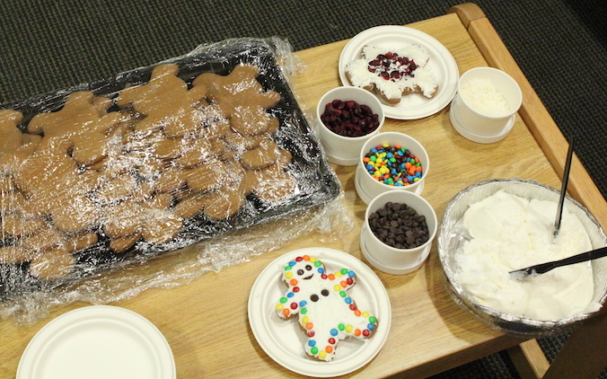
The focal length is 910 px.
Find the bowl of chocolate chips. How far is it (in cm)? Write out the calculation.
Position in the image: (398, 232)
Opposite edges: (385, 271), (410, 192)
Apparent span = sqrt((410 - 385)^2 + (271 - 192)^2) = 83 px
Actual span ≈ 10.3 cm
Distance from the camera = focal length * actual span / apparent span = 910 * 10.3 / 83 = 112.9 cm
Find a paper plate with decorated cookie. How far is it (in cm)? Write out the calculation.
Position in the image: (400, 70)
Opposite edges: (344, 48), (455, 92)
Apparent span = sqrt((455 - 344)^2 + (92 - 48)^2) = 119 px
Actual span ≈ 17.1 cm
Distance from the camera = focal length * actual span / apparent span = 910 * 17.1 / 119 = 130.8 cm
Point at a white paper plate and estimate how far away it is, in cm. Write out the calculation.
Position in the image: (435, 64)
Opposite edges: (356, 35), (453, 97)
Apparent span = sqrt((453 - 356)^2 + (97 - 35)^2) = 115 px
Actual span ≈ 16.7 cm
Distance from the camera = focal length * actual span / apparent span = 910 * 16.7 / 115 = 132.1 cm
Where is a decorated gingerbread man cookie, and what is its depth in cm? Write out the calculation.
Position in the image: (323, 306)
Opposite edges: (291, 260), (345, 338)
Apparent span = sqrt((345 - 291)^2 + (338 - 260)^2) = 95 px
Actual span ≈ 11.3 cm
Distance from the camera = focal length * actual span / apparent span = 910 * 11.3 / 95 = 108.2 cm
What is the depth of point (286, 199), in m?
1.166
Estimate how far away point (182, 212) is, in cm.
114.2
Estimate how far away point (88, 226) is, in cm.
112.6
